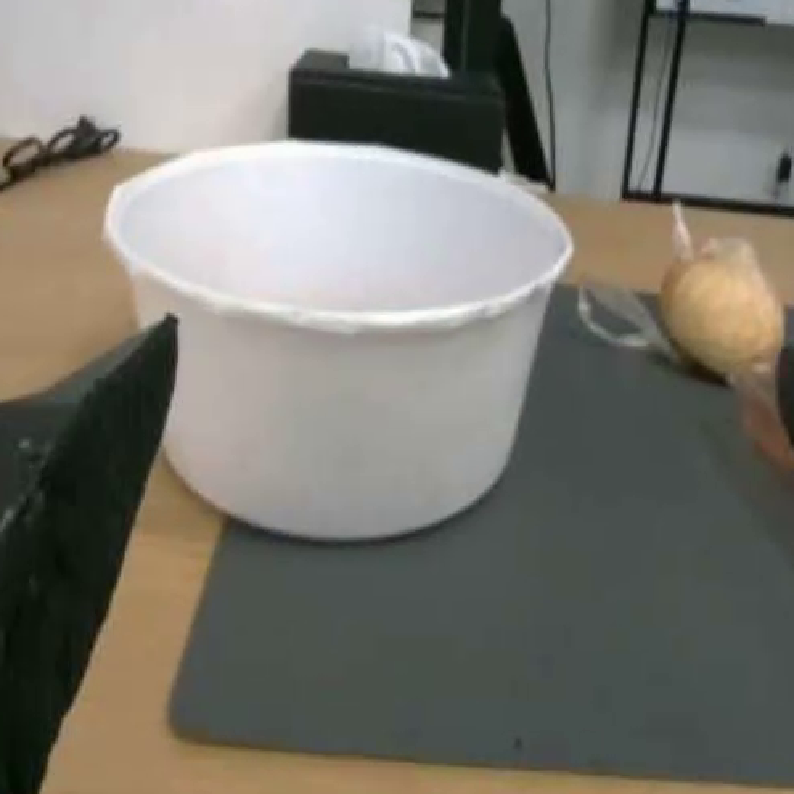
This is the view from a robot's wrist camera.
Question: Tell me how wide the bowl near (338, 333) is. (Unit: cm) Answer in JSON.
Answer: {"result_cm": 17.7}

